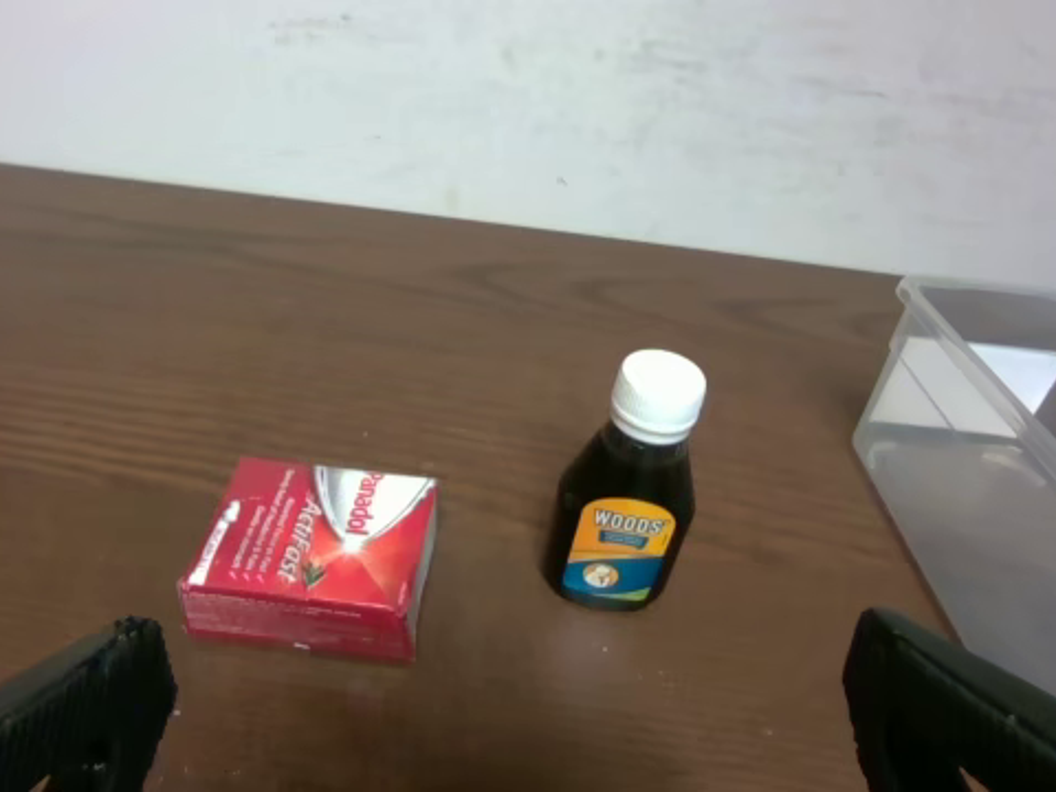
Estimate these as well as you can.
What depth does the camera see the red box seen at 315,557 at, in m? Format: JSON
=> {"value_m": 0.266}
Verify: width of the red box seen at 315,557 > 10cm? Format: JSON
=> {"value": false}
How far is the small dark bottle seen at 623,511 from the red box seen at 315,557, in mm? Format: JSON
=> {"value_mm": 116}
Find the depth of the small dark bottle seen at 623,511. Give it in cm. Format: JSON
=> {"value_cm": 26.4}
